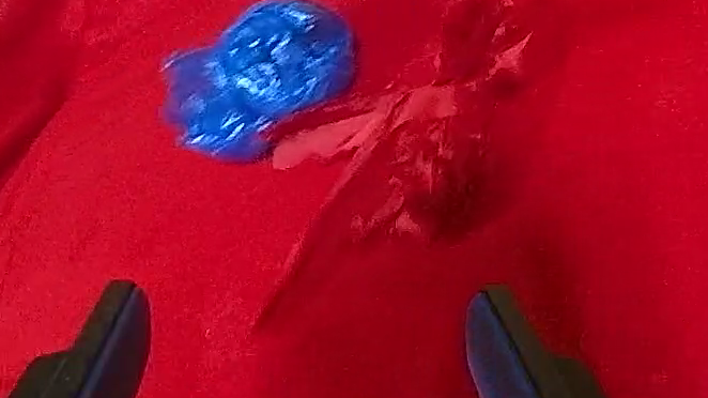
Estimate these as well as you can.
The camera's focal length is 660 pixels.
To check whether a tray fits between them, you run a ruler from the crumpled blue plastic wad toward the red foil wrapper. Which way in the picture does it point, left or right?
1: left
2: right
2
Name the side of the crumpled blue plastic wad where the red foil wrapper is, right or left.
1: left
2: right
2
